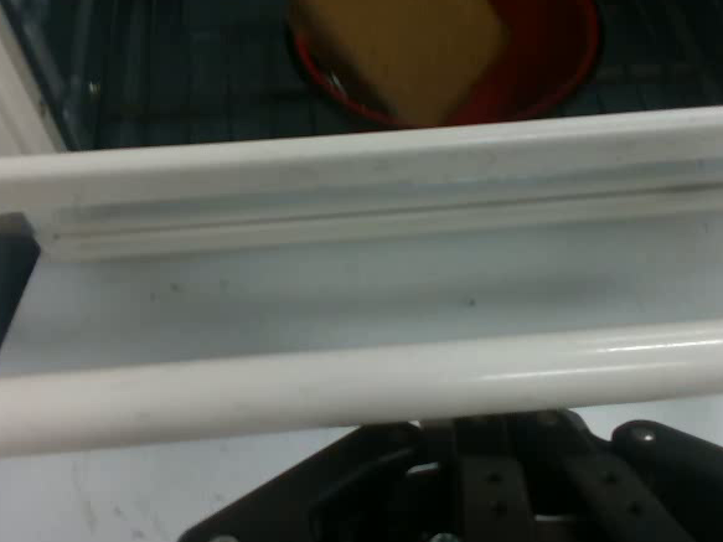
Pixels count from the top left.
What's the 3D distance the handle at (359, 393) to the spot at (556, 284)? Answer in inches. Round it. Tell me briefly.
~12 inches

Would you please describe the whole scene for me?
A black gripper is at the bottom of the view, beside a white bar that runs across the front of a white door or panel. Beyond the panel's top edge is a dark space with a wire rack, where a red round dish holds a brownish-yellow, block-like item. The white surface has a few small dark marks and smudges.

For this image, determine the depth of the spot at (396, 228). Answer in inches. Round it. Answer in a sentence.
Its depth is about 17 inches.

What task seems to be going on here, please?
Opening or closing an oven-like door

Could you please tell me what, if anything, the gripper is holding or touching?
Possibly touching the white bar; holding nothing visible

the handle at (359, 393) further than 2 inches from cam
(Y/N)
Y.

